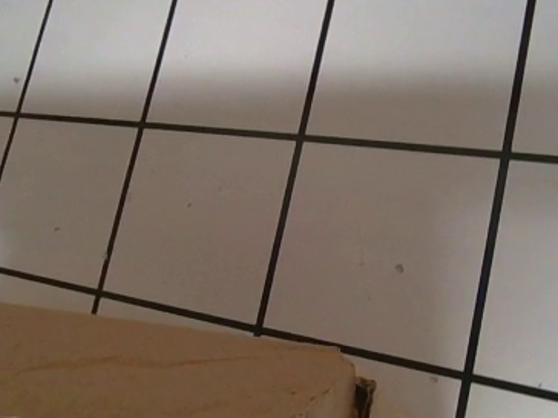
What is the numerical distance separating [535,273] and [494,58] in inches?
4.04

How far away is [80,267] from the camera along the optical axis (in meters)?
0.344

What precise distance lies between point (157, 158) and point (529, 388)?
22.3 centimetres

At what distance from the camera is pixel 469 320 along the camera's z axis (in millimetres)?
262

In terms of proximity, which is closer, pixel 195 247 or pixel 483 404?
pixel 483 404

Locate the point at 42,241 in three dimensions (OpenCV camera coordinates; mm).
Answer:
(-142, 19, 359)

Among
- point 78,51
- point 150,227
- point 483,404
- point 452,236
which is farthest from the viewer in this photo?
point 78,51

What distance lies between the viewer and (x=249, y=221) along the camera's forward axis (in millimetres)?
313

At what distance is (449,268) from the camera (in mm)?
271

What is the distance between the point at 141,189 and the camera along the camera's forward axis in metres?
0.342

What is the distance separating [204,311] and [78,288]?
83mm

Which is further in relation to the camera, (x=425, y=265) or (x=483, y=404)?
(x=425, y=265)

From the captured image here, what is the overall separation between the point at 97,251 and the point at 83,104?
9.6 centimetres

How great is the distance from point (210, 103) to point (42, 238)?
0.428ft

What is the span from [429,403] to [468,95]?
0.467ft

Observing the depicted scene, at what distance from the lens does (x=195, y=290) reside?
31.3 centimetres

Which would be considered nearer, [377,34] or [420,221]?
[420,221]

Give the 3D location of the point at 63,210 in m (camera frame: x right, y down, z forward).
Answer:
(-0.129, 0.001, 0.359)

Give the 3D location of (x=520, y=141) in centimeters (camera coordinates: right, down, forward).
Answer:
(10.8, -3.0, 27.5)

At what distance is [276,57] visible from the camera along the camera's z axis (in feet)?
1.092

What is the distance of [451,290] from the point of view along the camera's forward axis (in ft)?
0.880

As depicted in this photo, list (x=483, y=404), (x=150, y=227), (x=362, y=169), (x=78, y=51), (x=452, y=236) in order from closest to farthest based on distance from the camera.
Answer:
1. (x=483, y=404)
2. (x=452, y=236)
3. (x=362, y=169)
4. (x=150, y=227)
5. (x=78, y=51)

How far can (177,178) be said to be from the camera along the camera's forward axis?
1.101 ft
